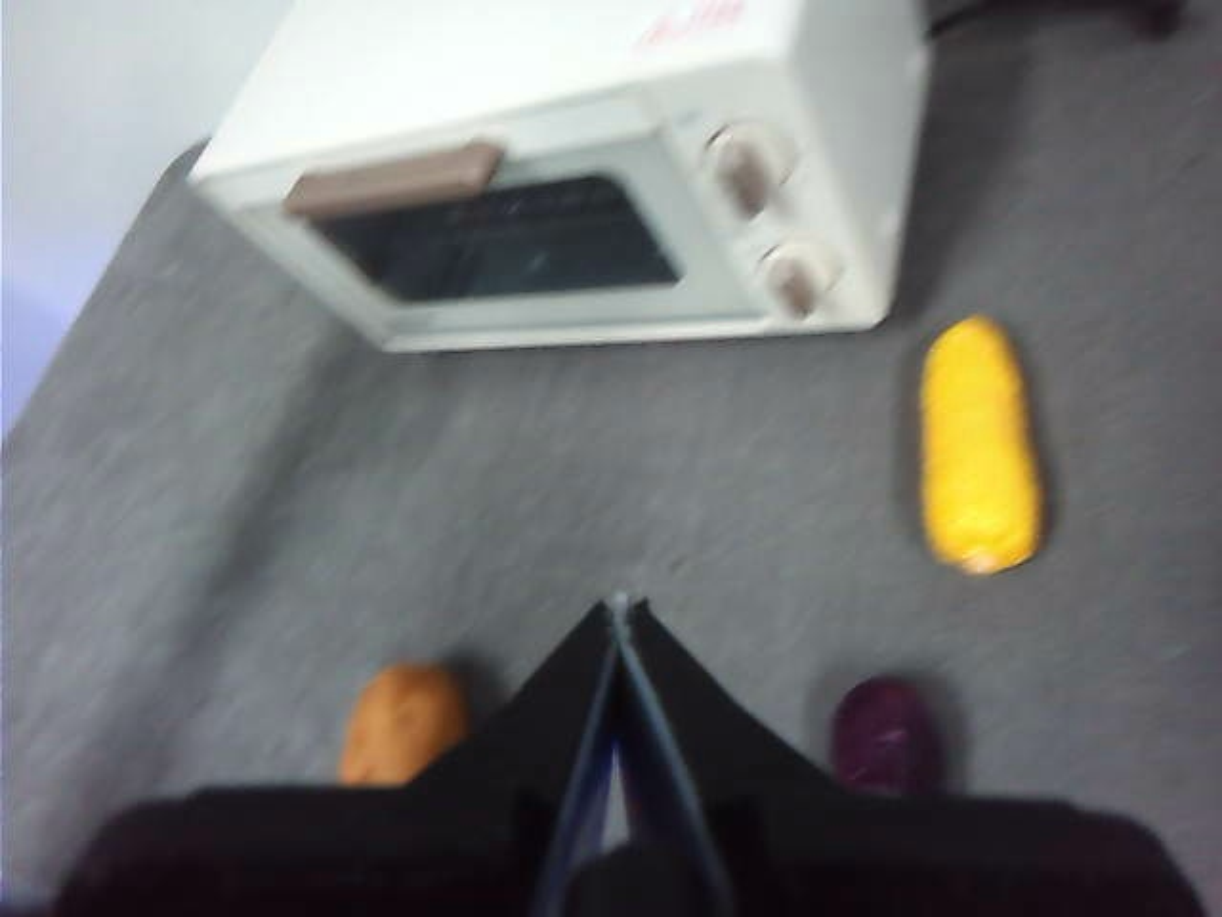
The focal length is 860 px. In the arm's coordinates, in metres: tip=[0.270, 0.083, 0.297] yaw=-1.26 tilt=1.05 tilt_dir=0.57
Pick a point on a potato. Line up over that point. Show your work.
Potato: at (403, 721)
Spot straight below the gripper: (908, 907)
Gap right in the picture ≈ -0.224 m
Gap up in the picture ≈ 0.088 m
Picture right, in the arm's axes = (cos(yaw), sin(yaw)) = (cos(-1.26), sin(-1.26)) = (0.306, -0.952)
Picture up, in the arm's axes = (-sin(yaw), cos(yaw)) = (0.952, 0.306)
Move = gap right × picture right + gap up × picture up = -0.224 × (0.306, -0.952) + 0.088 × (0.952, 0.306) = (0.015, 0.240) m
New position = tip + move = (0.270, 0.083) + (0.015, 0.240) = (0.285, 0.323) m
Length of the move = √(0.015² + 0.240²) = 0.240 m
Lined up before moving (within 0.02 m)? 0.240 ≥ 0.02, so no
